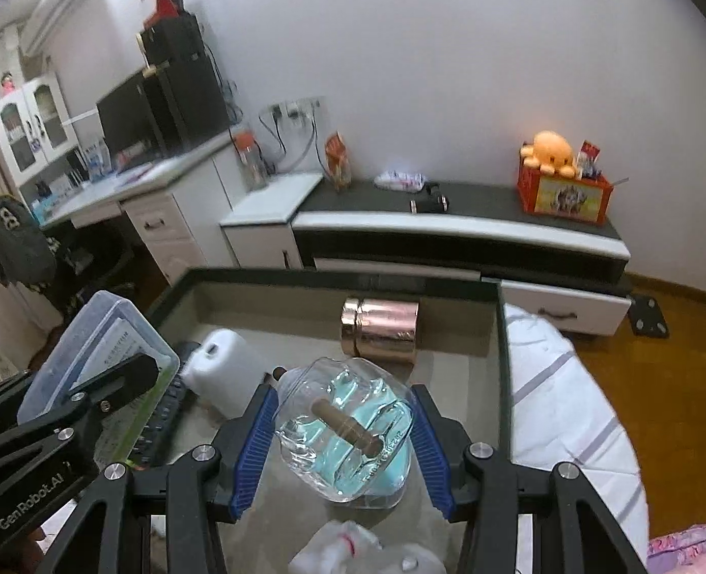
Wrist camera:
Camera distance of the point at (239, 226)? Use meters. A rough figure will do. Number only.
1.10
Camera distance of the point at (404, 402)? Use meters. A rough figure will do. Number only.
0.11
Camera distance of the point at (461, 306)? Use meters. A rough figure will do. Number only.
0.22
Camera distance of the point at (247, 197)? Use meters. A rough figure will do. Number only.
1.24
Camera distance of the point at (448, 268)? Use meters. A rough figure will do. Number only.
0.98
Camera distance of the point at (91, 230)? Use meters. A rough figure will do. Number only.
1.32
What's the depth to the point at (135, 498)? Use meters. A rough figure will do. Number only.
0.05
